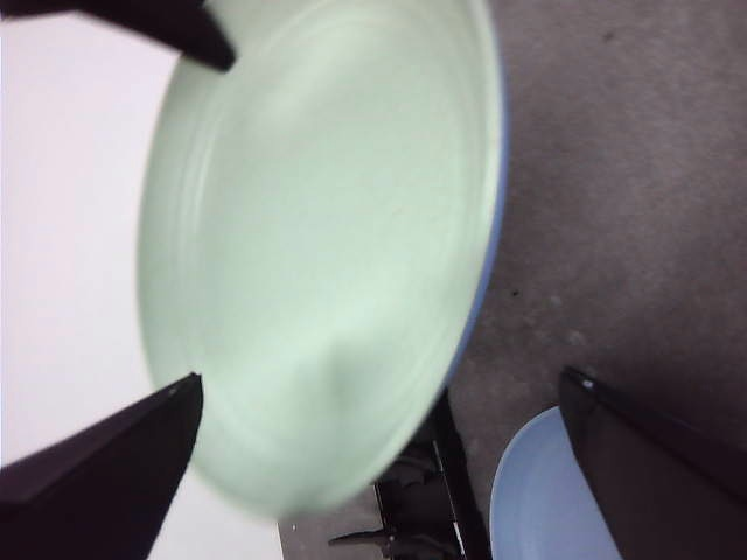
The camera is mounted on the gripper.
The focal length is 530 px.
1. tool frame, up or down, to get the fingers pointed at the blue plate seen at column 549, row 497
Move the gripper down.
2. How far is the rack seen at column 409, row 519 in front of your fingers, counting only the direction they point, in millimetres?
Close to 228 mm.
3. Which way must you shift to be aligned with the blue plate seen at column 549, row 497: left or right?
The answer is right.
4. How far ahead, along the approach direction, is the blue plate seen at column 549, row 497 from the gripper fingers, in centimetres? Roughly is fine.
I'd say 16 cm.
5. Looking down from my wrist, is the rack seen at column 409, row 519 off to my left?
No.
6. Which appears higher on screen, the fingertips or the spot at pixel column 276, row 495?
The fingertips are higher in the picture.
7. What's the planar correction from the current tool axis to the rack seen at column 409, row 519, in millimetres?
It's 22 mm to the right and 268 mm down.
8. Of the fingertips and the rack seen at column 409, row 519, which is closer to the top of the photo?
The fingertips are nearer the top of the photo than the rack seen at column 409, row 519.
